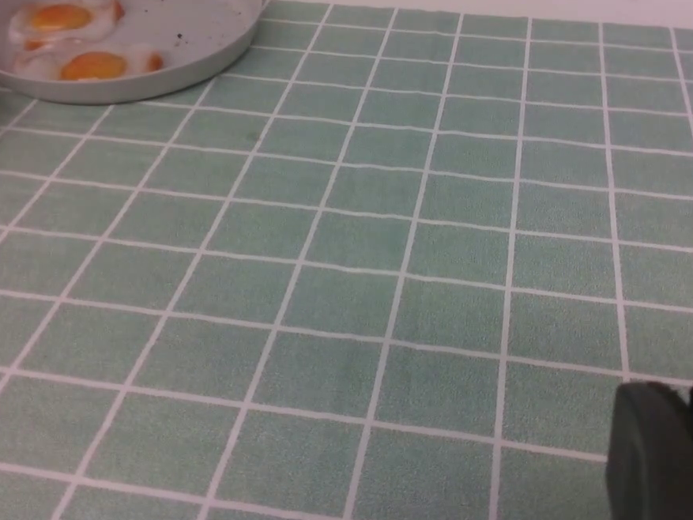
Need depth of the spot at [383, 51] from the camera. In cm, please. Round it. 48
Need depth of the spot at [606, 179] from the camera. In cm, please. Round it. 37
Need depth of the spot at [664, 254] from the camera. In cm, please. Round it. 33
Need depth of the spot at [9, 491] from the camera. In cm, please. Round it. 26
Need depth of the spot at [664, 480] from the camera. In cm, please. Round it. 9
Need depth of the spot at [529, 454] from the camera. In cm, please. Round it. 25
